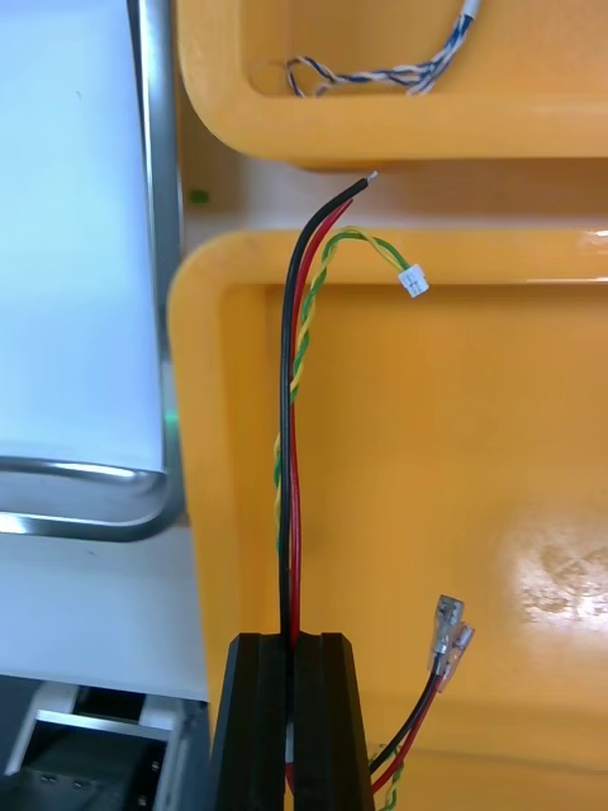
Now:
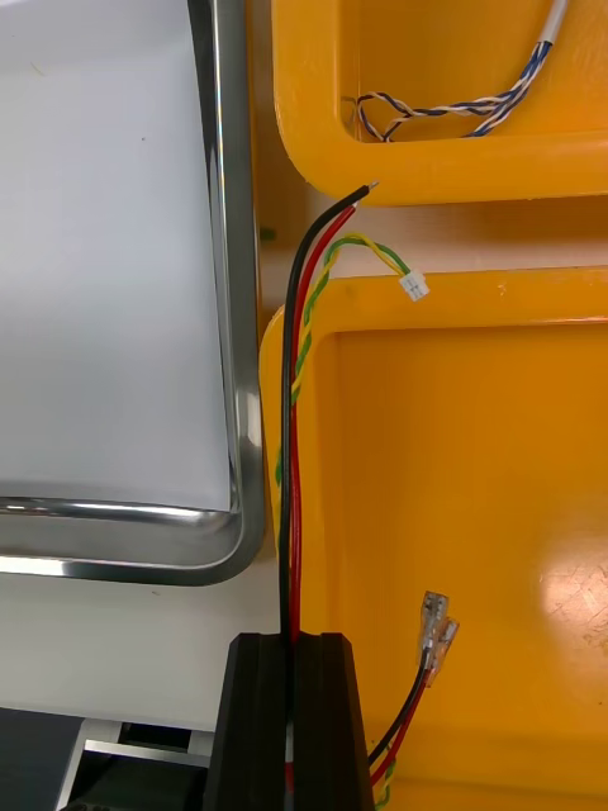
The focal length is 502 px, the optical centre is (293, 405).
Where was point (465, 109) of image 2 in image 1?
[387, 78]
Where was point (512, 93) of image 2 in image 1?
[434, 63]
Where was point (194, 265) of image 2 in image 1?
[127, 224]
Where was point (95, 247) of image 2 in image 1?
[30, 202]
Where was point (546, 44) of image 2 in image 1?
[467, 18]
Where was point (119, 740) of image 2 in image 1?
[73, 711]
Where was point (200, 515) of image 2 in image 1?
[131, 474]
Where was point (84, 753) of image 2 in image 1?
[37, 723]
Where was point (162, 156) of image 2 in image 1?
[96, 112]
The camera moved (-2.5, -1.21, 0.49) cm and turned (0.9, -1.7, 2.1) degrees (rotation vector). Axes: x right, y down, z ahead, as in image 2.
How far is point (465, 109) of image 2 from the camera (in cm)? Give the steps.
Match in image 1: (387, 78)
Lens distortion: small
Without the rotation = (387, 78) rotated by (-0.9, 1.7, -2.1) degrees = (390, 84)
Shift in x = 390 − 465 = -75 px
Pixels from centre = 390 − 293 = 97 px
Depth = (focal length × move right − pixels from centre × move ahead) / shift = (502 × (-2.5) − 97 × 0.49) / (-75) = (-1255 − 47.53) / (-75) = -1302.53 / (-75) = 17.4 cm
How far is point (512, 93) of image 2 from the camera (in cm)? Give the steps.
Match in image 1: (434, 63)
Lens distortion: small
Without the rotation = (434, 63) rotated by (-0.9, 1.7, -2.1) degrees = (436, 66)
Shift in x = 436 − 512 = -76 px
Pixels from centre = 436 − 293 = 143 px
Depth = (focal length × move right − pixels from centre × move ahead) / shift = (502 × (-2.5) − 143 × 0.49) / (-76) = (-1255 − 70.07) / (-76) = -1325.07 / (-76) = 17.4 cm
